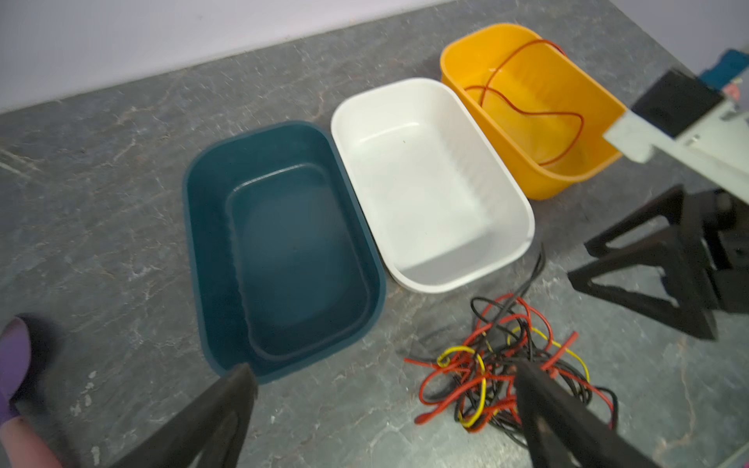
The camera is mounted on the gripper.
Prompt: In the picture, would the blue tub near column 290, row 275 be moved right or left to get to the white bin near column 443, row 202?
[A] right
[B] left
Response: A

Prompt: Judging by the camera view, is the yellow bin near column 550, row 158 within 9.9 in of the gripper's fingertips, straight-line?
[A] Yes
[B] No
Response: B

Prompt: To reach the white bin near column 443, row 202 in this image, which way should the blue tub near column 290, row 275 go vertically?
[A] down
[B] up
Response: B

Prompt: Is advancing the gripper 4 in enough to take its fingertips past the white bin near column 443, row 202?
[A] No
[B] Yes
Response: A

